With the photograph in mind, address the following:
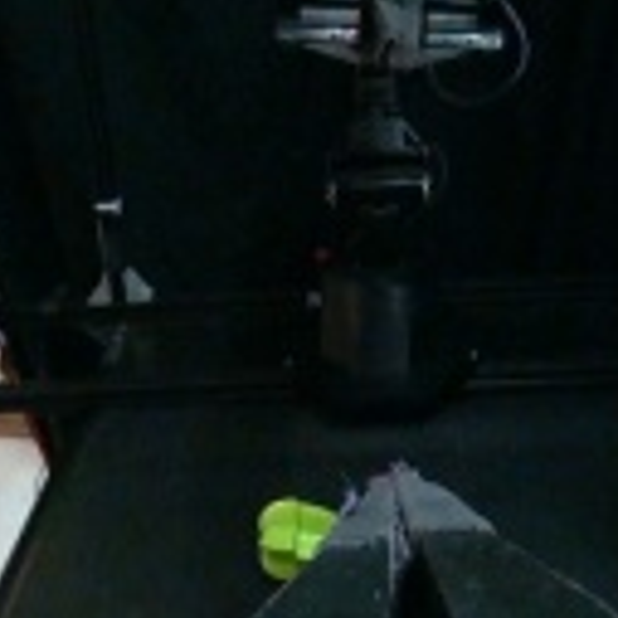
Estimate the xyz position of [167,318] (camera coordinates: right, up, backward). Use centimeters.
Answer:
(-16.2, -1.0, -90.5)

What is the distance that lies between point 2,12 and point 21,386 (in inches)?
12.00

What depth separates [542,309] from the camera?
88.7 cm

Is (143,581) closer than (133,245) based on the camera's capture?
Yes

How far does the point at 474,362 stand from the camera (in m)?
0.757

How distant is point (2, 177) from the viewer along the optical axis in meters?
0.914

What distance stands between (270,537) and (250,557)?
1.99 inches

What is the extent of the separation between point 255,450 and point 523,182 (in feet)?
1.326

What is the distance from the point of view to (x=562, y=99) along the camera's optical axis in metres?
0.859

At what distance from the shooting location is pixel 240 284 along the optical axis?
0.926 metres

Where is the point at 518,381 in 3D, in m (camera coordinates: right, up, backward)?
(0.212, -0.055, -0.760)

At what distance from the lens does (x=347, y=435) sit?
2.388 feet

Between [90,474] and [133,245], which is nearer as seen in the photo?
[90,474]

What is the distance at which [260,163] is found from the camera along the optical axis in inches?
34.79

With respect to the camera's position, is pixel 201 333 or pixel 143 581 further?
pixel 201 333

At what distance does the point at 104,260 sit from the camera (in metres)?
0.907

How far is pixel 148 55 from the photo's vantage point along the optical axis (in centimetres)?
86.6

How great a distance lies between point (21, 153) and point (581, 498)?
0.687 meters

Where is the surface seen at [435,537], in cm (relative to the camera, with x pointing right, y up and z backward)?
(1.9, -2.5, -11.0)

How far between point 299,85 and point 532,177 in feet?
0.911

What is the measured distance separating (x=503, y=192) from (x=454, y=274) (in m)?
0.093
